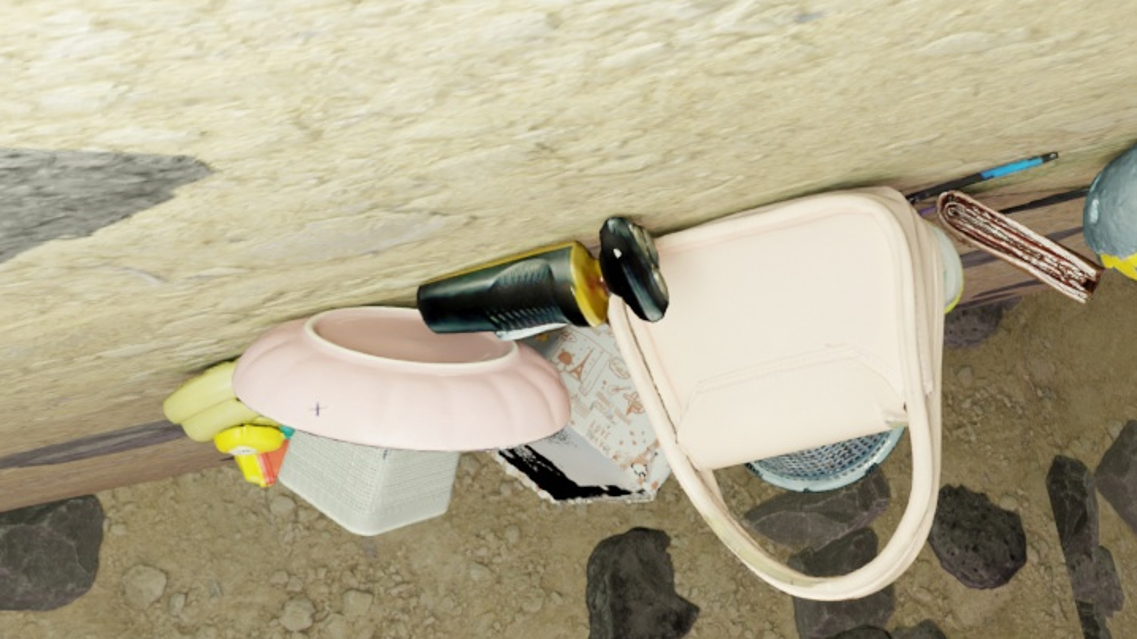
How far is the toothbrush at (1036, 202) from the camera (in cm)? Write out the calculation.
Edge pixels: (1001, 212), (1087, 188)
Physical size across the view ≈ 7.0 cm
Apparent size = √((1087 - 1001)² + (212 - 188)²) = 89 px
Focal length ≈ 1460 px
Depth = focal length × physical size / apparent size = 1460 × 7.0 / 89 = 114.8 cm
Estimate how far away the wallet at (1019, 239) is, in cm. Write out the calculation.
Edge pixels: (935, 203), (1097, 287)
Physical size across the view ≈ 12.6 cm
Apparent size = √((1097 - 935)² + (287 - 203)²) = 182 px
Depth = focal length × physical size / apparent size = 1460 × 12.6 / 182 = 101.1 cm
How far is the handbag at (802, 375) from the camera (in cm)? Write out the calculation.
Edge pixels: (809, 195), (809, 601)
Physical size across the view ≈ 23.8 cm
Apparent size = 601 - 195 = 406 px
Depth = focal length × physical size / apparent size = 1460 × 23.8 / 406 = 85.6 cm
